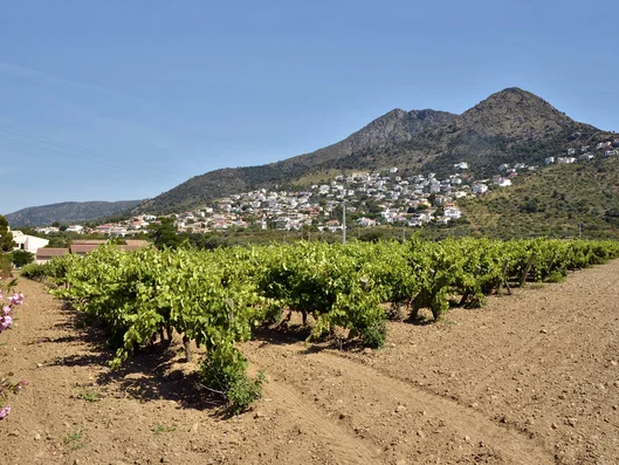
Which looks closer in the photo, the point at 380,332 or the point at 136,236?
the point at 380,332

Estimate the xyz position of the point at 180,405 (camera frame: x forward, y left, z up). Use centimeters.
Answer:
(571, 157, -211)

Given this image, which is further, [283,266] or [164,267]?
[283,266]

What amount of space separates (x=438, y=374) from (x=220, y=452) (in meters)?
3.48

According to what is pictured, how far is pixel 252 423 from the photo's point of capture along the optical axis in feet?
17.2

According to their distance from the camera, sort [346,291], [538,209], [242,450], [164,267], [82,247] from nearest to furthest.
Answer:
1. [242,450]
2. [164,267]
3. [346,291]
4. [82,247]
5. [538,209]

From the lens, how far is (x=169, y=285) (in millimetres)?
6548

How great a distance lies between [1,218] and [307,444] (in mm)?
42340

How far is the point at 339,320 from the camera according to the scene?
8312 millimetres

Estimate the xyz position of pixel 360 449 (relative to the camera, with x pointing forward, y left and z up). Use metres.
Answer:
(4.66, -0.51, -2.14)

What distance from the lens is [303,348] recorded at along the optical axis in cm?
851

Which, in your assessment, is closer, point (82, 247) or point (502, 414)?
point (502, 414)

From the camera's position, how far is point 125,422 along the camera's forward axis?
16.7ft

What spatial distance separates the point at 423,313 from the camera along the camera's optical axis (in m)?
11.8

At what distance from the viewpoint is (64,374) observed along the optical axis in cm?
668

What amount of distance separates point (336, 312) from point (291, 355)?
1056 millimetres

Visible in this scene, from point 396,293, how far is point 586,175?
75.4m

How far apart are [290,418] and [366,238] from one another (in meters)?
50.4

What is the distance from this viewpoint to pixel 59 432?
4.79m

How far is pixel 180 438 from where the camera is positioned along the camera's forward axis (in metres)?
4.84

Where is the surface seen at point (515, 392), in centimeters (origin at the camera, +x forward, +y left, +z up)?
(599, -261, -203)

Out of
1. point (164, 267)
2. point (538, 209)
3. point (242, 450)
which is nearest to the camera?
point (242, 450)

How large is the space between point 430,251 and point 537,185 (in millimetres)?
71487
